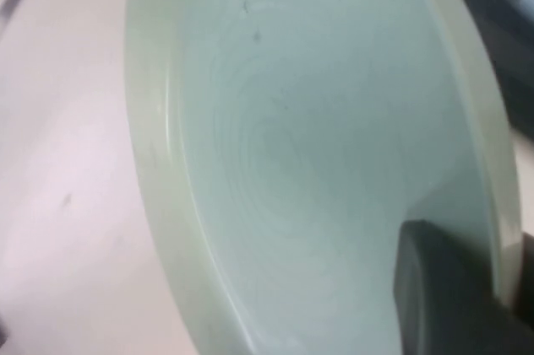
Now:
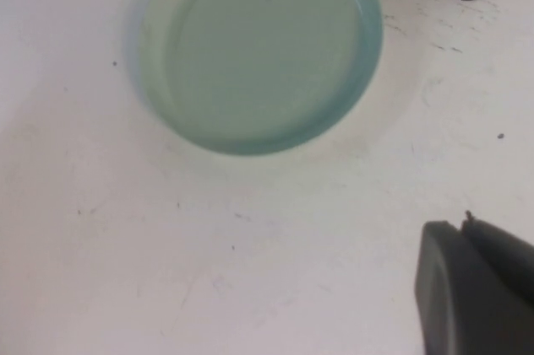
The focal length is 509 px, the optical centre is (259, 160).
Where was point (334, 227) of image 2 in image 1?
out of view
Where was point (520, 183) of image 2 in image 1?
out of view
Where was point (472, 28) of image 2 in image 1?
out of view
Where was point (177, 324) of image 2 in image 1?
out of view
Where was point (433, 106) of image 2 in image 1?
out of view
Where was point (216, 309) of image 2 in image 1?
out of view
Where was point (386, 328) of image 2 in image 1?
out of view
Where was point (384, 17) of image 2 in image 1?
out of view
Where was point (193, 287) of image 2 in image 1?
out of view
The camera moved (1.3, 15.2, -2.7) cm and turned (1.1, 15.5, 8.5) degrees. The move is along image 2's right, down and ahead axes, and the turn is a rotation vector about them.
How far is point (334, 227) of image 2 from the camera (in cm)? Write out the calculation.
Same point in image 1: out of view, so can't triangulate
Estimated depth: about 36.4 cm
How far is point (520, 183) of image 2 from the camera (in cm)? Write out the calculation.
Same point in image 1: out of view, so can't triangulate
Estimated depth: about 34.7 cm
